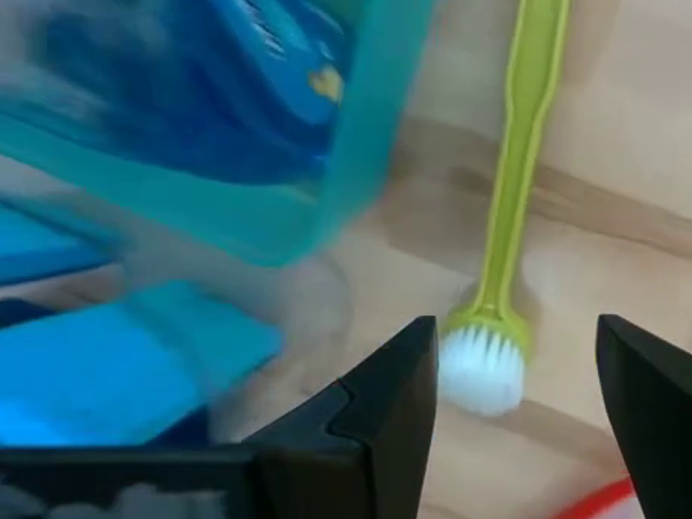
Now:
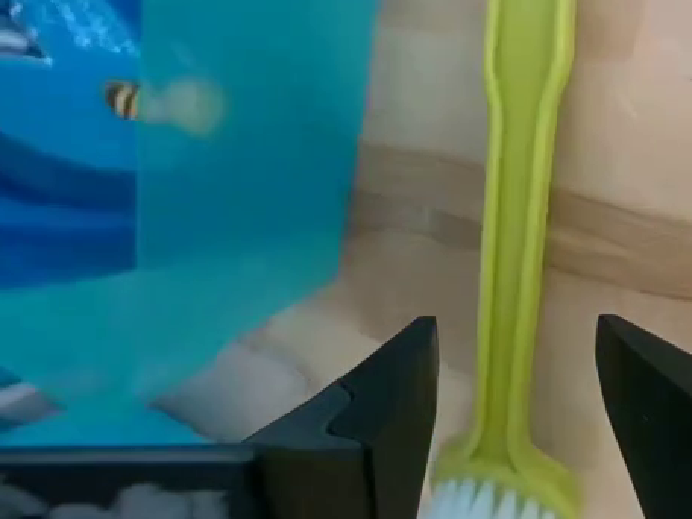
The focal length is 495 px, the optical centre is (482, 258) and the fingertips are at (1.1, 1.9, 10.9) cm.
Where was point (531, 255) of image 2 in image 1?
[522, 205]
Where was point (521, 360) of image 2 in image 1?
[513, 258]
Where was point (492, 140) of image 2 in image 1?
[505, 132]
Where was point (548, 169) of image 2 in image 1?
[536, 152]
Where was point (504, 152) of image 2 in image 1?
[514, 136]
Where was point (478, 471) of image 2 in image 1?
[479, 320]
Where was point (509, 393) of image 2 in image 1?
[501, 279]
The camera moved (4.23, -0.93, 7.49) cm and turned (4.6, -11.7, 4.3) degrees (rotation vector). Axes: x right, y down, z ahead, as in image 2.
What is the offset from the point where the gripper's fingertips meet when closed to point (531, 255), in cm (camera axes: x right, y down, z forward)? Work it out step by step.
In image 1: (522, 205)
Lens distortion: small
Without the rotation = (522, 205) rotated by (-4.6, 11.7, -4.3) degrees = (624, 237)
Parallax in x = 624 − 531 = 93 px
Pixels from centre = 624 − 482 = 142 px
Depth = (focal length × move right − pixels from centre × move ahead) / parallax = (495 × 4.23 − 142 × 7.49) / 93 = (2093.85 − 1063.58) / 93 = 1030.27 / 93 = 11.1 cm
Right of the camera = (x − centre x) × depth / focal length = (531 − 482) × 11.1 / 495 = 1.1 cm
Down from the camera = (y − centre y) × depth / focal length = (255 − 258) × 11.1 / 495 = -0.1 cm
Offset = (right, down, depth) − fingertips = (1.1, -0.1, 11.1) − (1.1, 1.9, 10.9) = (0.0, -2.0, 0.2) cm
Between the fingers? maybe
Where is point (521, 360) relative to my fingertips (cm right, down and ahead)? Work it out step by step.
In image 1: (513, 258)
Lens distortion: small
Without the rotation = (513, 258) rotated by (-4.6, 11.7, -4.3) degrees = (619, 292)
Parallax in x = 619 − 521 = 98 px
Pixels from centre = 619 − 482 = 137 px
Depth = (focal length × move right − pixels from centre × move ahead) / parallax = (495 × 4.23 − 137 × 7.49) / 98 = (2093.85 − 1026.13) / 98 = 1067.72 / 98 = 10.9 cm
Right of the camera = (x − centre x) × depth / focal length = (521 − 482) × 10.9 / 495 = 0.9 cm
Down from the camera = (y − centre y) × depth / focal length = (360 − 258) × 10.9 / 495 = 2.2 cm
Offset = (right, down, depth) − fingertips = (0.9, 2.2, 10.9) − (1.1, 1.9, 10.9) = (-0.2, 0.3, 0.0) cm
Between the fingers? yes
